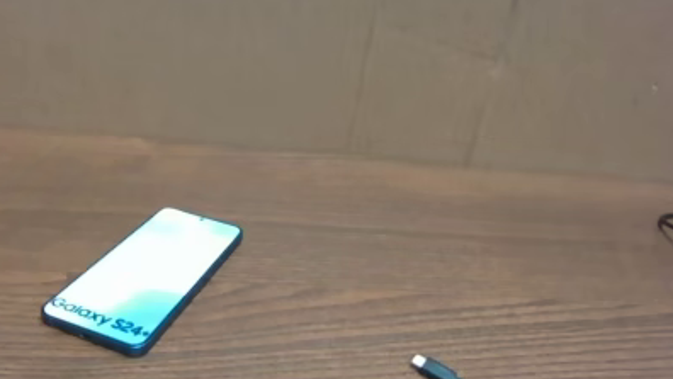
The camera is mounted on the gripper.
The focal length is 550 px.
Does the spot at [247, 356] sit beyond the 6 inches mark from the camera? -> yes
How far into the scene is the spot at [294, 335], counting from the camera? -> 35.5 centimetres
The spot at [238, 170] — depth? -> 55.7 centimetres
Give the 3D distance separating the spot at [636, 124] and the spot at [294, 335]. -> 53.6 centimetres
